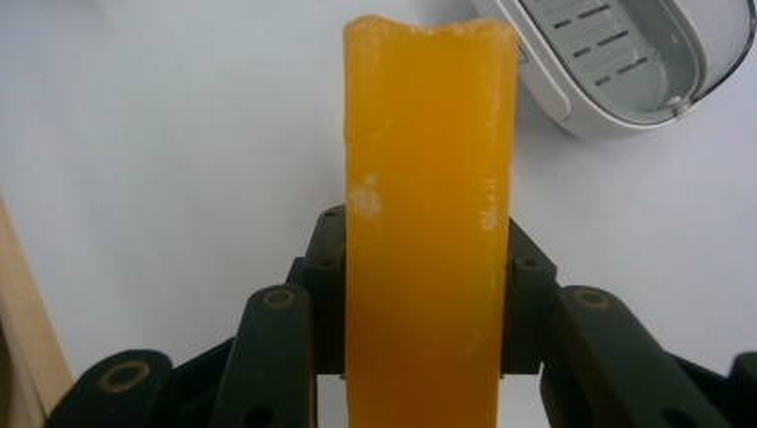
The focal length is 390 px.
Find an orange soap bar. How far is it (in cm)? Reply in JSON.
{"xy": [429, 75], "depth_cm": 6.7}
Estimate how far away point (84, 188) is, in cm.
20.1
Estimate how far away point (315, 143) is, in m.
0.21
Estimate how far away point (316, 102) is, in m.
0.21
